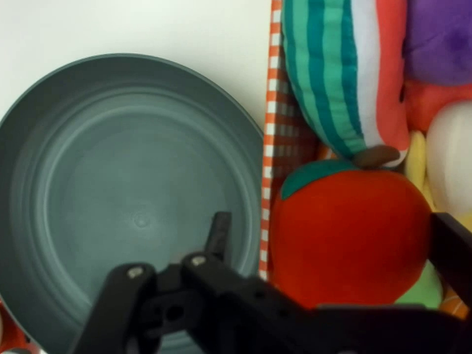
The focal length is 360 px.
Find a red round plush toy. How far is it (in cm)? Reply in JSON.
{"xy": [351, 213], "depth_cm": 15.1}
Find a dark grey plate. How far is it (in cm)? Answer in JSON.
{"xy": [124, 156], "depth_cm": 29.2}
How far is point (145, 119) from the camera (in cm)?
28.5
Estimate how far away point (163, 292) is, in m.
0.11
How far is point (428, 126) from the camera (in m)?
0.20
